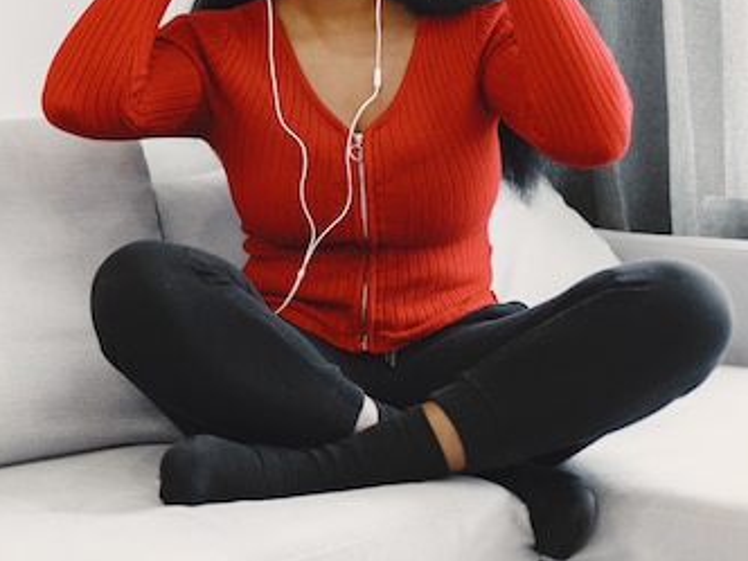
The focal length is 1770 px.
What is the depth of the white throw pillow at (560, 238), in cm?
229.3
